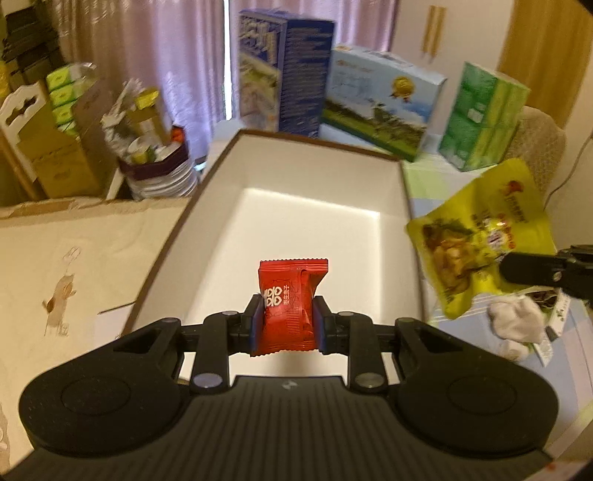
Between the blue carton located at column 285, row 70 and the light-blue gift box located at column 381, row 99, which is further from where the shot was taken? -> The light-blue gift box.
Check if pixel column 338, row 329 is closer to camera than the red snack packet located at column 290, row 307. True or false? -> True.
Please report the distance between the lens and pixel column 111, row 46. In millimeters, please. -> 982 mm.
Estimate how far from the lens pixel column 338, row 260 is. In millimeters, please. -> 387 mm.
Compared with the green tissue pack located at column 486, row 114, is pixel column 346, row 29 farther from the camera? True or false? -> True.
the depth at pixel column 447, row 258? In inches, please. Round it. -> 6 in.
